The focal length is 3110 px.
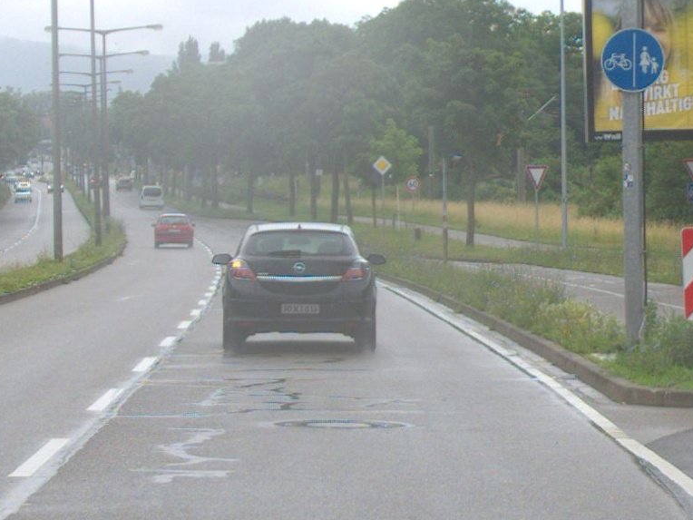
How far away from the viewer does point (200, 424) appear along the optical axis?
73.1 feet

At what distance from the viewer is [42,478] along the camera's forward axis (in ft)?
57.5

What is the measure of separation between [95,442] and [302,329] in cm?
1306

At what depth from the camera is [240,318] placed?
108 feet

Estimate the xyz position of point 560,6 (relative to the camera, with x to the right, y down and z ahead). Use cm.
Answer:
(199, -234, 2898)

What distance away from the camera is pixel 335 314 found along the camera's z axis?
33.1 meters

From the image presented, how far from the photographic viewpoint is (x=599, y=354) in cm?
3086

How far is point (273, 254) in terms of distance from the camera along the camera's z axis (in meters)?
33.2

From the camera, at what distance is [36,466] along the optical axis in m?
18.4

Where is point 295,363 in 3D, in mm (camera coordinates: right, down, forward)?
(-511, 1021, 30811)

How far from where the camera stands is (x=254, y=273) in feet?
109

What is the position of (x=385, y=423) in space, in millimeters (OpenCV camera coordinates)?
(287, 1172, 22459)

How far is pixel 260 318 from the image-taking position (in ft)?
109

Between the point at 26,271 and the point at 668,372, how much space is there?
109ft
